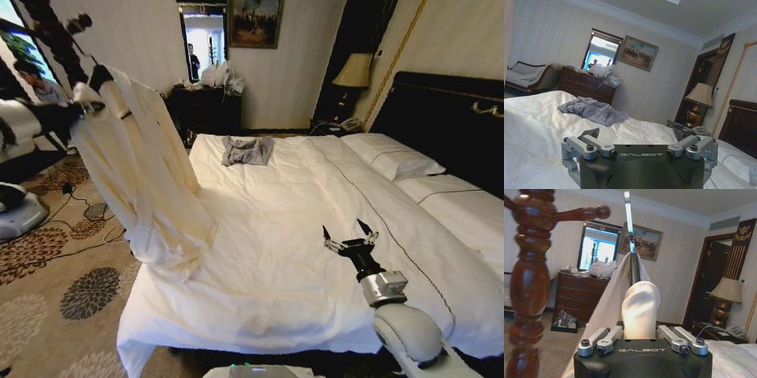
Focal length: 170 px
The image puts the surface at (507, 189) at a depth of 2.87 metres.
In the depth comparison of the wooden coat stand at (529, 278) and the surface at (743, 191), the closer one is the wooden coat stand at (529, 278).
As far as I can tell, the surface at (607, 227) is 3.28 metres from the camera.
